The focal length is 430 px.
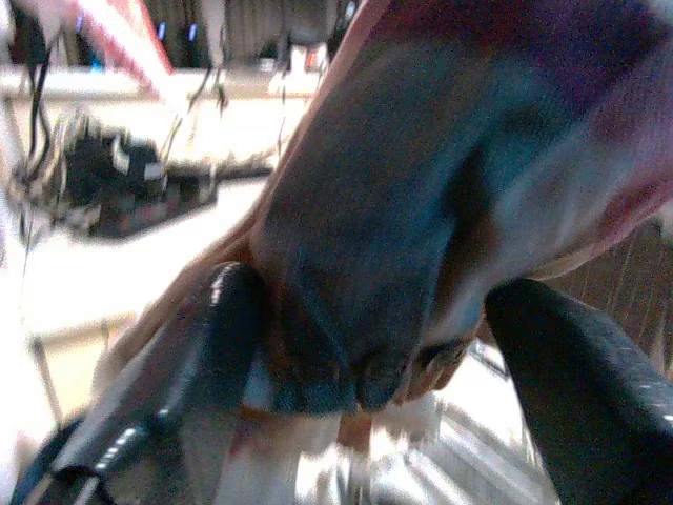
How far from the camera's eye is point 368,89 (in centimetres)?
7.7

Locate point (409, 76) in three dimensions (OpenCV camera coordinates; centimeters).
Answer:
(1.2, -3.1, 7.5)

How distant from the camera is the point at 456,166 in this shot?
0.242 feet

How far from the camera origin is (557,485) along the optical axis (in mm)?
70

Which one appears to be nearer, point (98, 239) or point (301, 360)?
point (301, 360)

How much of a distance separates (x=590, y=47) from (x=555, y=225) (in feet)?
0.104

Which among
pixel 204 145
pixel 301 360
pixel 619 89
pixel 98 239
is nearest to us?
pixel 619 89

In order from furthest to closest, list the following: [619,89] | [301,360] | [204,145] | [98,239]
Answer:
[204,145] → [98,239] → [301,360] → [619,89]

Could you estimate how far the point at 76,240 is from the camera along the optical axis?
1.903 ft

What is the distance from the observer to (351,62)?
0.270 feet

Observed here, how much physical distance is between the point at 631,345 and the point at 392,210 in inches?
1.74

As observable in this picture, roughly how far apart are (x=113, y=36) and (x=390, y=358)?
279 millimetres

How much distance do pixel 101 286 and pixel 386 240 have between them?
18.68 inches

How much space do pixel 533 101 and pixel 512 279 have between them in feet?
0.120

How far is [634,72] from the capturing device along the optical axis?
67 mm

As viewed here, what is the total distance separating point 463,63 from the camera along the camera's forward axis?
71mm

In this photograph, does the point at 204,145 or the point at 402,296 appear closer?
the point at 402,296

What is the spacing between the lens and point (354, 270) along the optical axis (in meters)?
0.081

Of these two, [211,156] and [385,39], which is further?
[211,156]

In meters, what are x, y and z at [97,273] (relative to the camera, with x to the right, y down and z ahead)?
(-0.282, 0.021, 0.496)

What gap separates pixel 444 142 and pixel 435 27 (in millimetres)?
20

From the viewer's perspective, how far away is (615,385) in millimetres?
61

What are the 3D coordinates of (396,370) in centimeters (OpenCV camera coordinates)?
(1.2, 2.5, 9.1)
